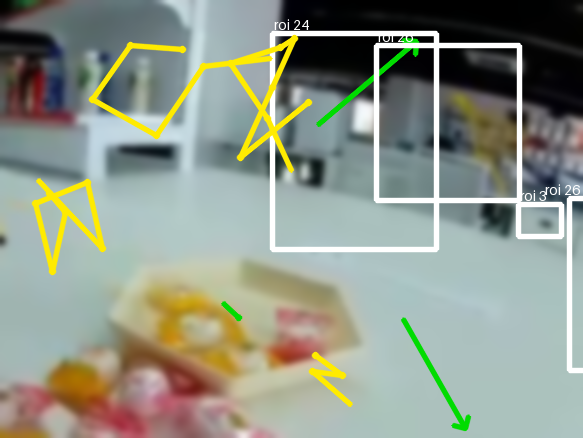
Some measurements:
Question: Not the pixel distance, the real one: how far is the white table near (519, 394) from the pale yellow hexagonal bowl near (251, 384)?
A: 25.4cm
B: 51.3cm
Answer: A

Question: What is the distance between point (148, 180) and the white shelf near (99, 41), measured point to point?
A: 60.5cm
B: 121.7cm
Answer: A

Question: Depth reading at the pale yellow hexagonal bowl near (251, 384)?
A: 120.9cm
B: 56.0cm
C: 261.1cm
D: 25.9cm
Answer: D

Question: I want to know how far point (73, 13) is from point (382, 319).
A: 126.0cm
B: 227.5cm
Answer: A

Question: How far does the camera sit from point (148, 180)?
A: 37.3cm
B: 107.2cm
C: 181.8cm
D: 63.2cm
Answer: B

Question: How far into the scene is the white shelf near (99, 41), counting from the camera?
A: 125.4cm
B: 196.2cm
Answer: A

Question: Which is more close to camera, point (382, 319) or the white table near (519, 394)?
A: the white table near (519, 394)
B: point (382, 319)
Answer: A

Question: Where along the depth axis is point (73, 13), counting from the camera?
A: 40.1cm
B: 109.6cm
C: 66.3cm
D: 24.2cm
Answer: B

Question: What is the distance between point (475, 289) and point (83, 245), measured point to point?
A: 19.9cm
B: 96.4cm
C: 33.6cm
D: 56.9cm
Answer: D

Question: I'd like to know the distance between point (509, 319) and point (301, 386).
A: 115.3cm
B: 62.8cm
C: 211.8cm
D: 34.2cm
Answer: D

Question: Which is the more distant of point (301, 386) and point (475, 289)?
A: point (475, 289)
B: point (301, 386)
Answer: A

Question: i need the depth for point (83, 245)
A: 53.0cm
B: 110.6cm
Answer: A

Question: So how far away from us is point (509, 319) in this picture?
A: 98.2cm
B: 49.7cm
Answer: B

